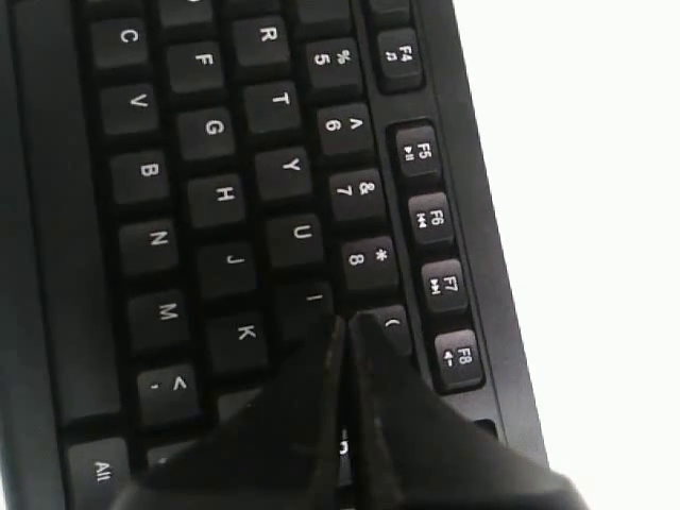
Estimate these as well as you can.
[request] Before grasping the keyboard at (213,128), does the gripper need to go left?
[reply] Yep
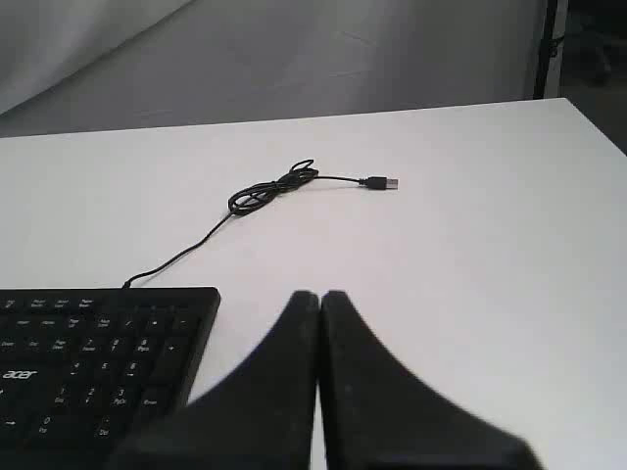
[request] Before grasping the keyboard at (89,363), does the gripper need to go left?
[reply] Yep
